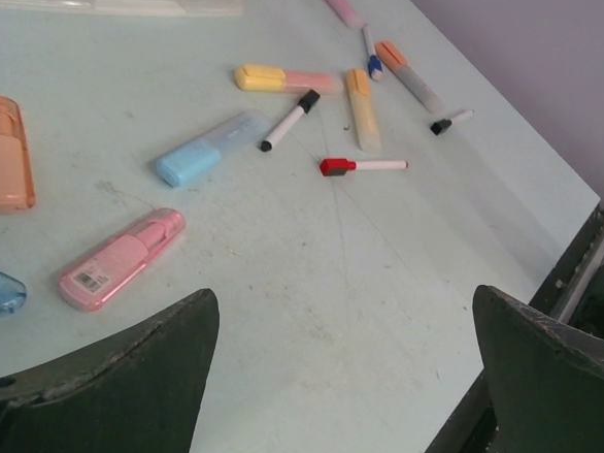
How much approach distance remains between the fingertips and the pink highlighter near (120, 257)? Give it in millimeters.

It's 74 millimeters.

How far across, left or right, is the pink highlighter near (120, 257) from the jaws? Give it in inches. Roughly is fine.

Best guess: 5 inches to the left.

